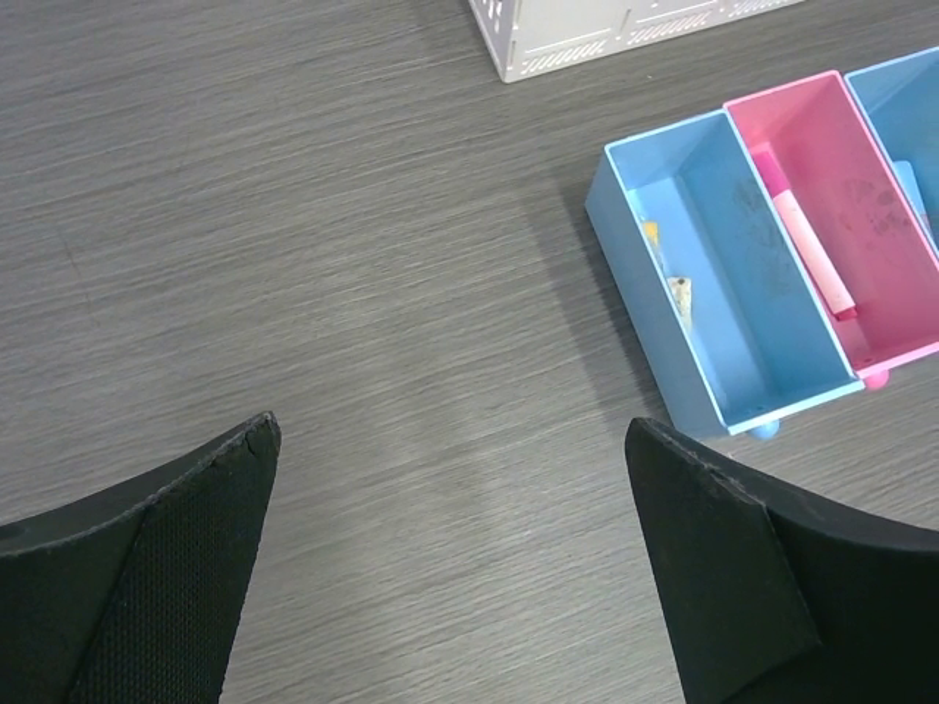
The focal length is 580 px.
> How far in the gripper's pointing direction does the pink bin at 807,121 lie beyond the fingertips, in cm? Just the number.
25.5
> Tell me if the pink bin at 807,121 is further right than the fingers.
yes
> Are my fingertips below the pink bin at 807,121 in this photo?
yes
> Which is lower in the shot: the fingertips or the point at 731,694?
the point at 731,694
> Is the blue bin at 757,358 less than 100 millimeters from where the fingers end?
no
